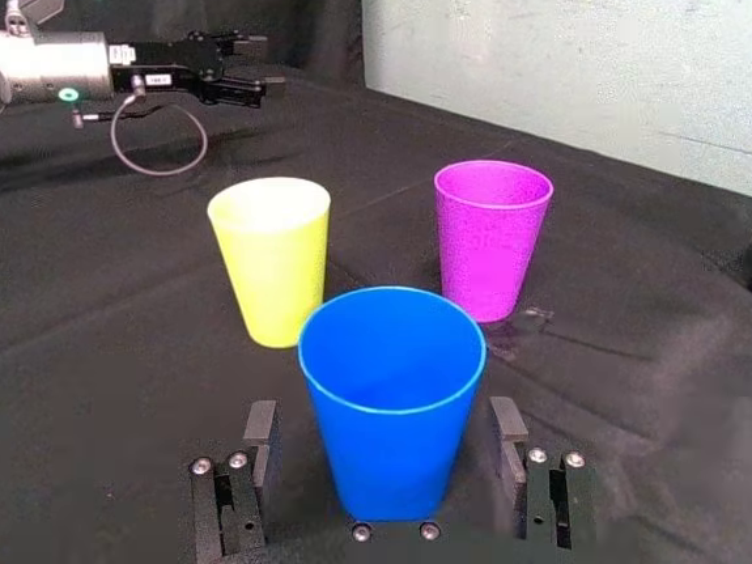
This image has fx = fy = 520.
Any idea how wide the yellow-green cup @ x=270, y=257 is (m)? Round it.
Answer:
Just about 0.05 meters.
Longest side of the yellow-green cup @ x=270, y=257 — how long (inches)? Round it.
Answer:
My estimate is 4 inches.
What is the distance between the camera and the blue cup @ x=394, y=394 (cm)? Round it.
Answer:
It's about 23 centimeters away.
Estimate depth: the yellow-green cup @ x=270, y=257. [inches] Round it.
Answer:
The depth is 10 inches.
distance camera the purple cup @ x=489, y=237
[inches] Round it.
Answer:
Around 11 inches.
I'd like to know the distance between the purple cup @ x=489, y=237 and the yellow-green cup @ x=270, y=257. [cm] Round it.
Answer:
I'd say 11 centimeters.
